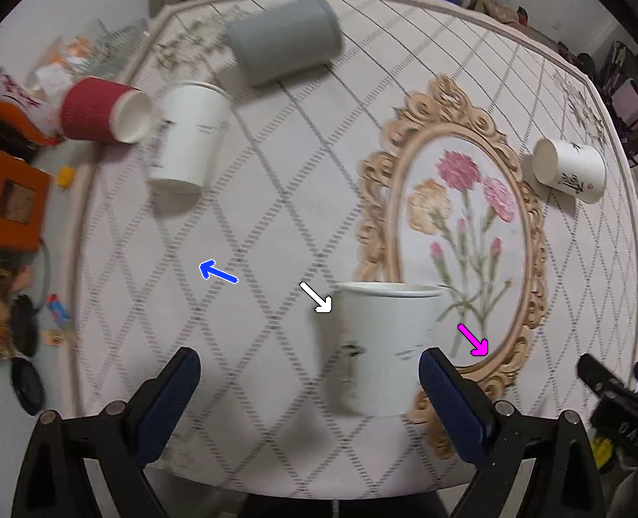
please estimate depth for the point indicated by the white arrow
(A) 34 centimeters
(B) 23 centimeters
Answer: (B) 23 centimeters
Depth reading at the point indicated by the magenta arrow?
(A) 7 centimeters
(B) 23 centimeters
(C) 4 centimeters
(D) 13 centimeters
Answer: (B) 23 centimeters
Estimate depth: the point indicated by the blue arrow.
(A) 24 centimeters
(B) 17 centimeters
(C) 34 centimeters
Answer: (A) 24 centimeters
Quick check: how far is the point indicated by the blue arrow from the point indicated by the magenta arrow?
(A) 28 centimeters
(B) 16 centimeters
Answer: (A) 28 centimeters
